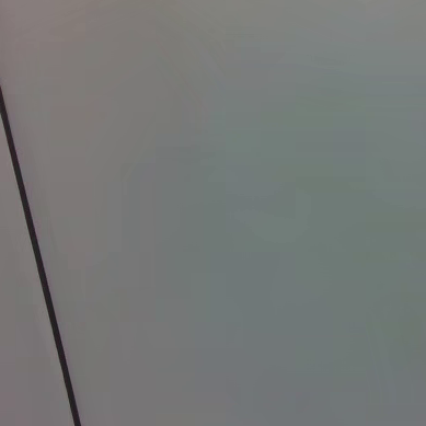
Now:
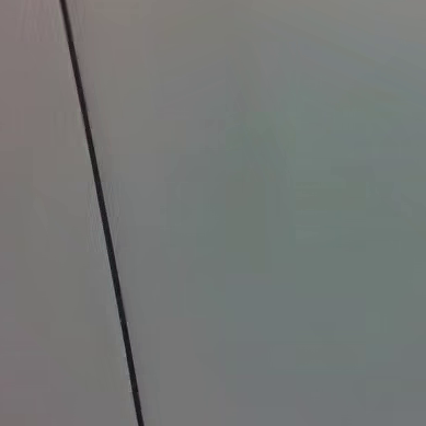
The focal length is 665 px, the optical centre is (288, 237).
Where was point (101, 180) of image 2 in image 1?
[24, 185]
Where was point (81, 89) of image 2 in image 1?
[1, 91]
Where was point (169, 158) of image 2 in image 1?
[96, 161]
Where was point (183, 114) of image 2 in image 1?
[110, 116]
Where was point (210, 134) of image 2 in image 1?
[139, 136]
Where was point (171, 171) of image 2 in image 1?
[99, 175]
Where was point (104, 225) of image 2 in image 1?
[28, 231]
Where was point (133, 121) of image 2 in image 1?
[57, 124]
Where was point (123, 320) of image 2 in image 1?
[50, 329]
